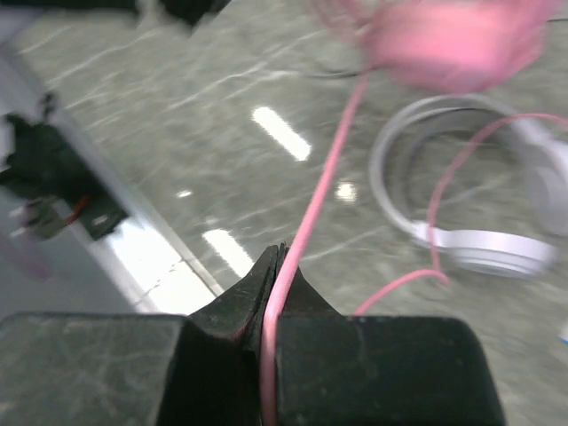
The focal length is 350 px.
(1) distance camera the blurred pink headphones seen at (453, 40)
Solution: 0.225 m from the camera.
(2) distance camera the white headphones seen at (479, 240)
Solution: 0.334 m from the camera.
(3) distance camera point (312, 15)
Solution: 0.500 m from the camera.
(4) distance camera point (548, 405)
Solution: 0.383 m from the camera.
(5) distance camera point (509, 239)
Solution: 0.324 m from the camera.
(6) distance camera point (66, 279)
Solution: 0.499 m from the camera.
